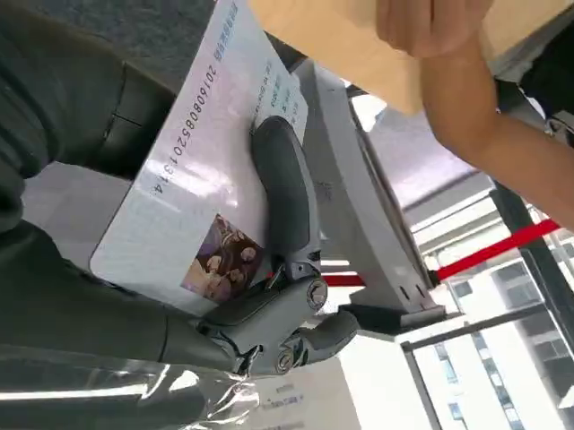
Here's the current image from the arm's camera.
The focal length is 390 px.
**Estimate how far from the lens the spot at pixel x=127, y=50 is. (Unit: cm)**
126.9 centimeters.

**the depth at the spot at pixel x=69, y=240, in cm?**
247.1 centimeters.

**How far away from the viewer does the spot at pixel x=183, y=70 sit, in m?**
1.429 meters.

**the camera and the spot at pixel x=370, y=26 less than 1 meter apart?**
Yes.

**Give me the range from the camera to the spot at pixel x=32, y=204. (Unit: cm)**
197.5 centimeters.

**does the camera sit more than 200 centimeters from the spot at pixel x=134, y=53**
No.

